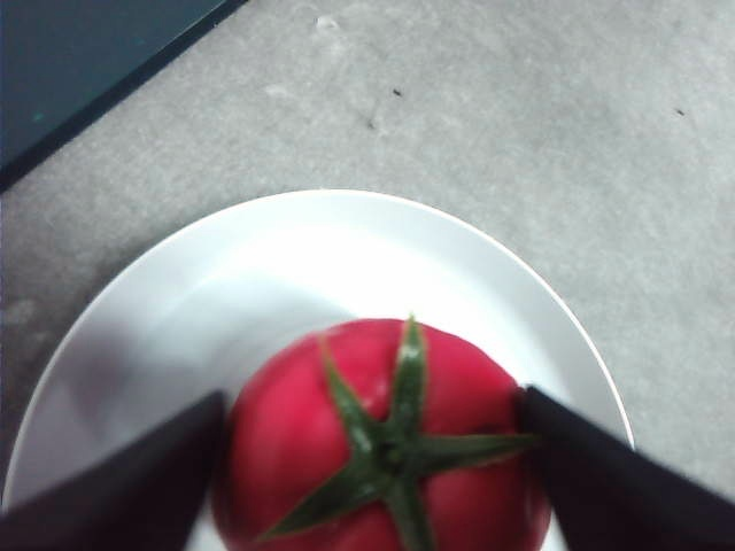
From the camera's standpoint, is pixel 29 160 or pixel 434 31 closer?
pixel 29 160

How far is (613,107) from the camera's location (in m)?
0.277

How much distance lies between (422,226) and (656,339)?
118 mm

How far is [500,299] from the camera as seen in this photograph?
0.657 feet

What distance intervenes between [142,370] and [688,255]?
0.794 ft

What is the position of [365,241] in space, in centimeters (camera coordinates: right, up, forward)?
(-0.4, 1.3, 19.6)

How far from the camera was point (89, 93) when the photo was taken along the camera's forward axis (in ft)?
0.630

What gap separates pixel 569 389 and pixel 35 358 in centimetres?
18.0

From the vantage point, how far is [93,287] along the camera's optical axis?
173 millimetres

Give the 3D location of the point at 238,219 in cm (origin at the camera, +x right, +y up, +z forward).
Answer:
(-4.7, 1.9, 17.7)

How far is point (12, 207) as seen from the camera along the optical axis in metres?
0.175

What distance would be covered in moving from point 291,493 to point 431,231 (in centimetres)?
11.7

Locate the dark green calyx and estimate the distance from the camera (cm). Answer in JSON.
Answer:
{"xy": [393, 448], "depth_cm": 10.4}

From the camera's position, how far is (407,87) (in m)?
0.243

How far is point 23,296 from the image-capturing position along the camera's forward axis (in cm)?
16.6

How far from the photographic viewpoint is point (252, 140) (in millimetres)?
210

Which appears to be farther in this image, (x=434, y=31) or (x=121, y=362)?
(x=434, y=31)
